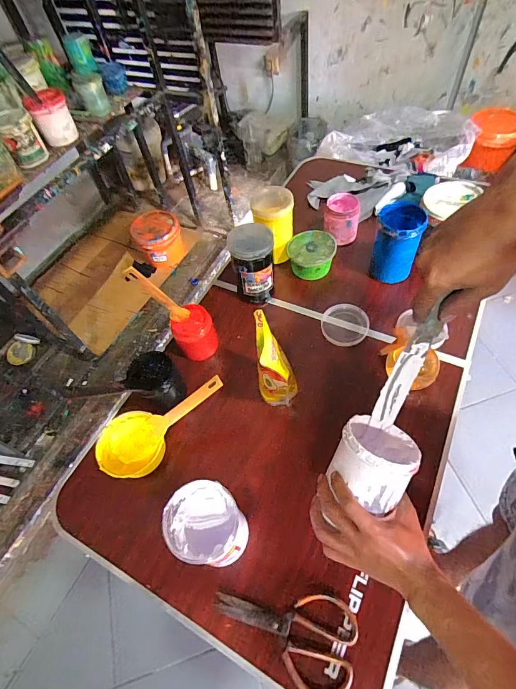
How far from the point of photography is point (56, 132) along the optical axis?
1135mm

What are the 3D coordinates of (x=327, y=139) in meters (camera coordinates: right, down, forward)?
(0.301, -0.887, 1.541)

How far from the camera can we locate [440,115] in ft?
4.834

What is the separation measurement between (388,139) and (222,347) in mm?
1369

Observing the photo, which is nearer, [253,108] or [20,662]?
[20,662]

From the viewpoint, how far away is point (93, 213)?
195.6cm

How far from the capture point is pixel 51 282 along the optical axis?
1.783 meters

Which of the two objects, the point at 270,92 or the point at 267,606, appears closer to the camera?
the point at 267,606

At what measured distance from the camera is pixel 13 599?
112.9 centimetres

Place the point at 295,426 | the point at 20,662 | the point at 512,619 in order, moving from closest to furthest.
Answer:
1. the point at 512,619
2. the point at 295,426
3. the point at 20,662

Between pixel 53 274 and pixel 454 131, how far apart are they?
6.367 feet

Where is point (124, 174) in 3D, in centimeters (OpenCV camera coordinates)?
(-67.7, -86.0, 180.1)

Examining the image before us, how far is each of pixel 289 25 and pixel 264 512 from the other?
1.972 meters

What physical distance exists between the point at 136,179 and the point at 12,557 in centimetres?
170.9

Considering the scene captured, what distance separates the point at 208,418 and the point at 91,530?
26.5 centimetres

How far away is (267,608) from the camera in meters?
0.515

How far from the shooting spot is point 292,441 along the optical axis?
2.213 ft

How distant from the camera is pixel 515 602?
1.610 ft

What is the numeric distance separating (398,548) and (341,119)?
2185 mm

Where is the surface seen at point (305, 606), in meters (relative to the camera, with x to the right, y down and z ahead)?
(0.069, 0.378, 0.514)

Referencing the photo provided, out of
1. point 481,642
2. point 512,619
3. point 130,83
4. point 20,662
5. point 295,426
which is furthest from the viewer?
point 130,83

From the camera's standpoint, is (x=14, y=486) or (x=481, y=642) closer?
(x=481, y=642)

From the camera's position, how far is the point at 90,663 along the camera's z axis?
1.064 m
